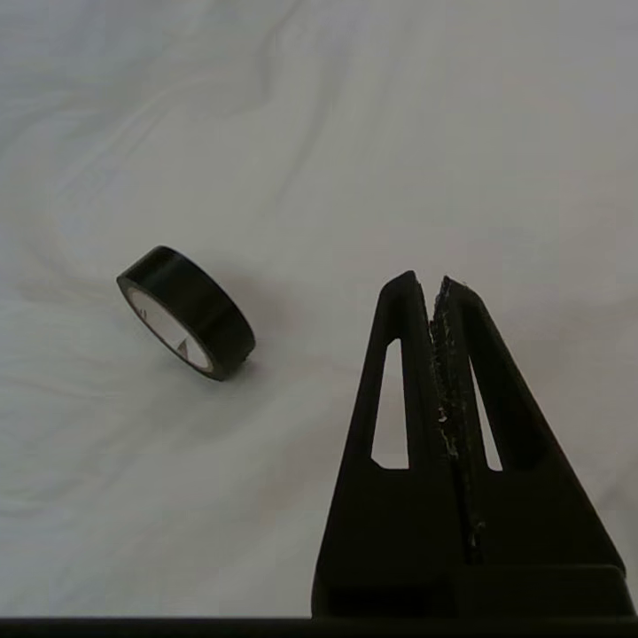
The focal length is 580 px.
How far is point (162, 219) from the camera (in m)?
0.28
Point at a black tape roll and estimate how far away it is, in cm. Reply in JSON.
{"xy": [186, 308], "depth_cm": 20.9}
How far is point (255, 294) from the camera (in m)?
0.25
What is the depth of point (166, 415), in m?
0.23
